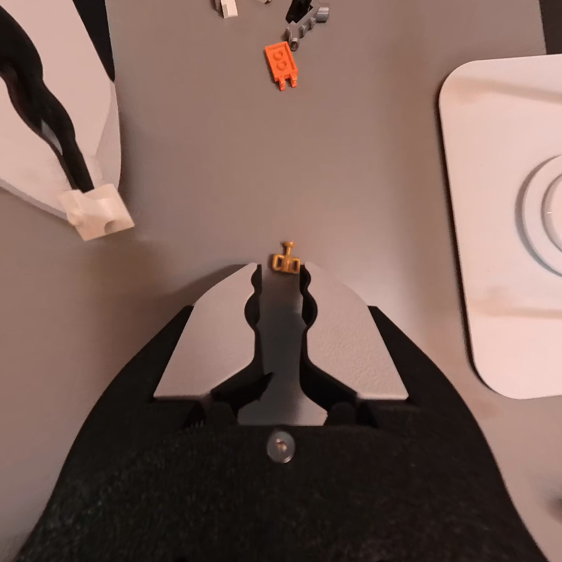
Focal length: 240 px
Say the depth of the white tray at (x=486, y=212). 15.7 cm
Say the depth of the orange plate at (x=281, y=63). 15.9 cm
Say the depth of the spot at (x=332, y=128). 16.1 cm
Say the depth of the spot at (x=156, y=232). 15.4 cm
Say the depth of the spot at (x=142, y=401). 6.2 cm
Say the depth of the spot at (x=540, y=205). 15.3 cm
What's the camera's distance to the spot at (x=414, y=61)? 16.4 cm
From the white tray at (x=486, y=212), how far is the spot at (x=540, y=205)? 3.2 cm
